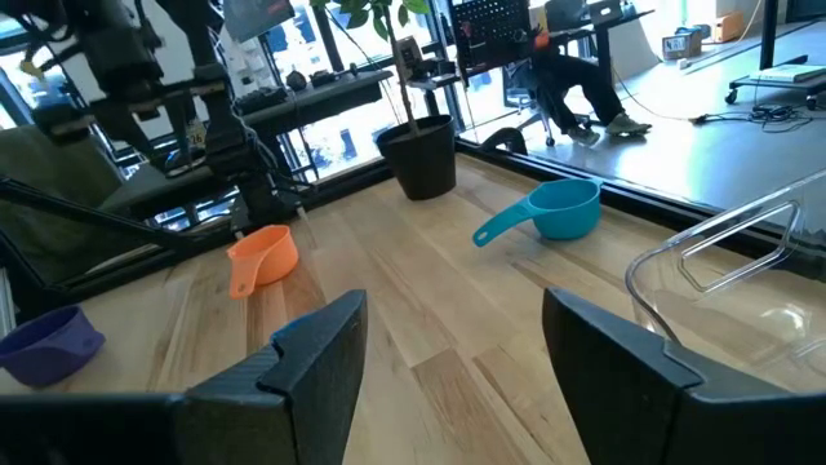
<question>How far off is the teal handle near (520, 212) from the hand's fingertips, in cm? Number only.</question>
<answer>32.4</answer>
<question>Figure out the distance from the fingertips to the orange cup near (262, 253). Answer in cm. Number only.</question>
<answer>44.5</answer>
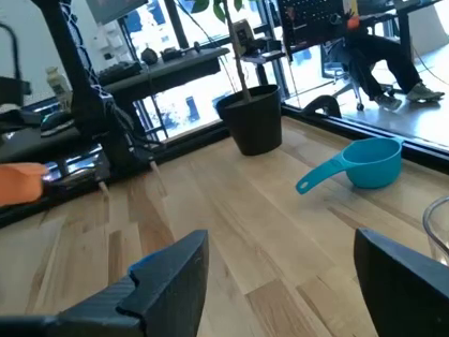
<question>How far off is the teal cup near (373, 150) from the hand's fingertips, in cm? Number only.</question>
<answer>37.2</answer>
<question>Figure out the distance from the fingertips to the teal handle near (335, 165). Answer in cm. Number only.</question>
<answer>32.4</answer>
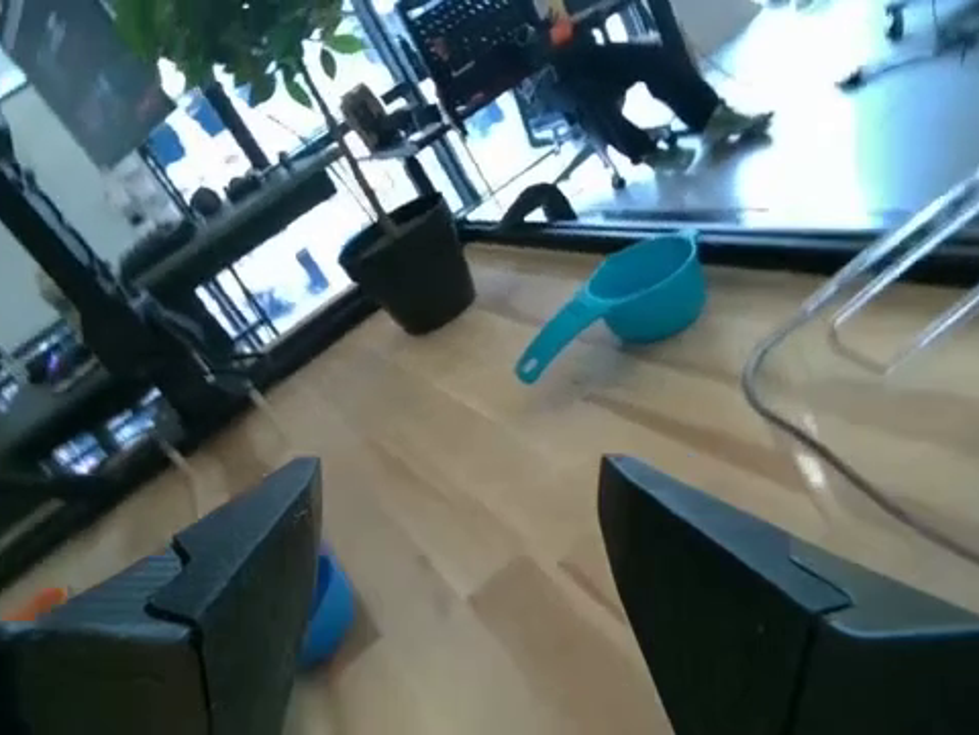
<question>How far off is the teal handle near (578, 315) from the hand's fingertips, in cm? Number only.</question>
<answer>32.5</answer>
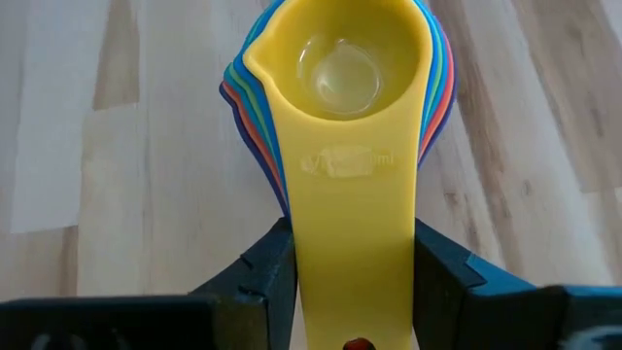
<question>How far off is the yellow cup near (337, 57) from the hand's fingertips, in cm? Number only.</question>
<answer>6.0</answer>
